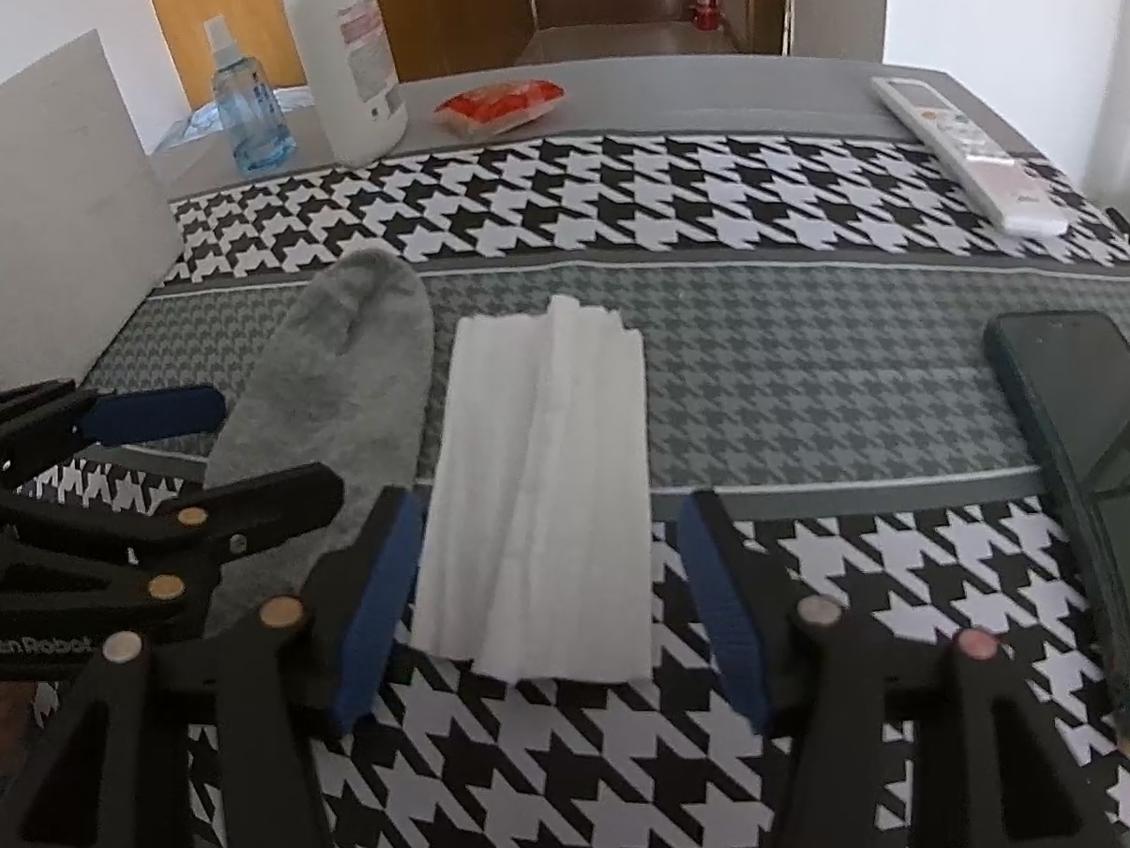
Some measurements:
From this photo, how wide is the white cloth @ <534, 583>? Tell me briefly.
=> Probably around 61 millimetres.
